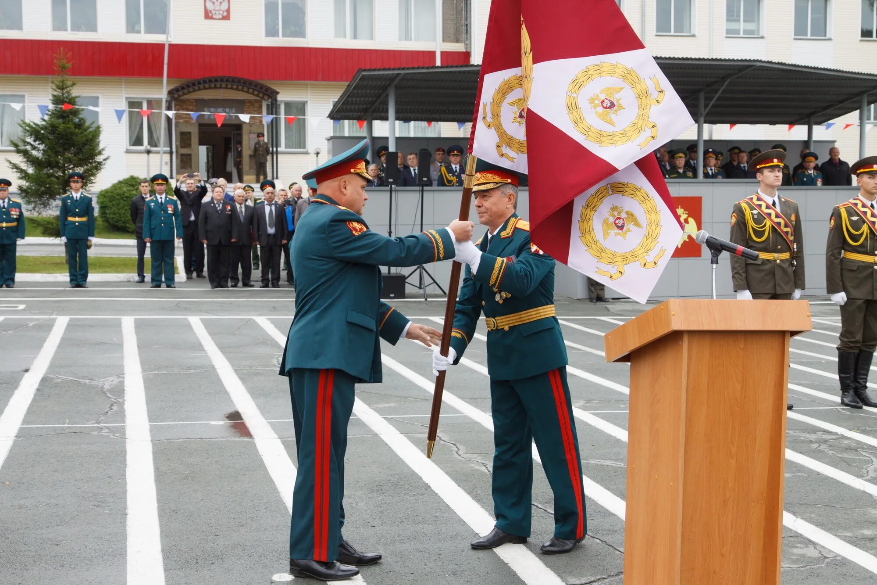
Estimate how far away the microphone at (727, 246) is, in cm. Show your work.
Edges: (696, 233), (757, 259)
Real span across the view: about 27.7 cm
Apparent span = sqrt((757 - 696)^2 + (259 - 233)^2) = 66 px
Focal length: about 970 px
Depth = focal length * real span / apparent span = 970 * 27.7 / 66 = 407.1 cm
